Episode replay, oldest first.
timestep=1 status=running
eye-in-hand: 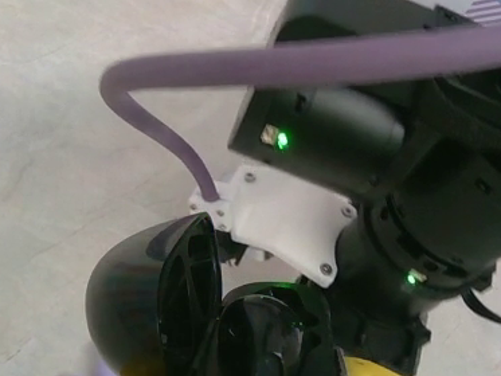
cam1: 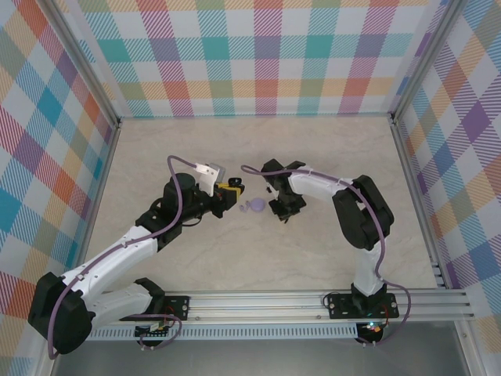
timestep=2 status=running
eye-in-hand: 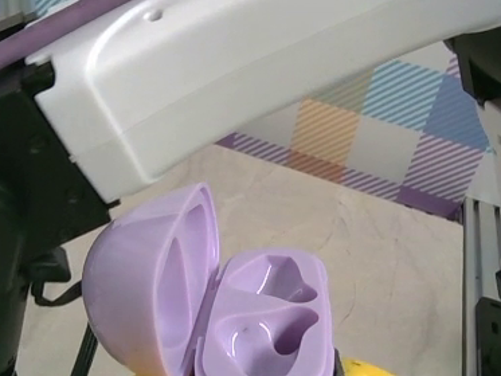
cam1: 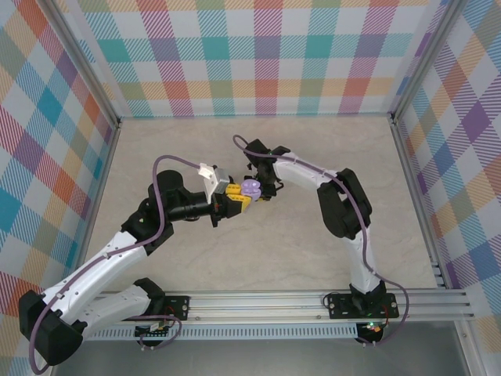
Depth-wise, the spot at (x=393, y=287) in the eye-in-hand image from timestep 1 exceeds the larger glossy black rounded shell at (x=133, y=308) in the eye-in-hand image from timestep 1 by 15.6 centimeters.
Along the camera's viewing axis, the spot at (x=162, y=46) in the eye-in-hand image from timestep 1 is 49.5 centimeters out.
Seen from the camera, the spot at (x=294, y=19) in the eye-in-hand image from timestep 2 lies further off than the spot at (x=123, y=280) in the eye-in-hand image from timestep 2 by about 10.5 centimeters.
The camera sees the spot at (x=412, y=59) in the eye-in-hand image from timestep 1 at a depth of 9.6 centimeters.
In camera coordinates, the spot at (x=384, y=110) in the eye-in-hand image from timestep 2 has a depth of 72.7 centimeters.
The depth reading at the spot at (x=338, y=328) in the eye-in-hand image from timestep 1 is 24.1 centimeters.
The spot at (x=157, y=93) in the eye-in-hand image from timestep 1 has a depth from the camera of 45.2 centimeters.
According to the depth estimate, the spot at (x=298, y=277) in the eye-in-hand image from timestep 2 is 9.6 centimeters from the camera.
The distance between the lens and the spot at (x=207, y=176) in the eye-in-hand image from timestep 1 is 23.0 centimeters.
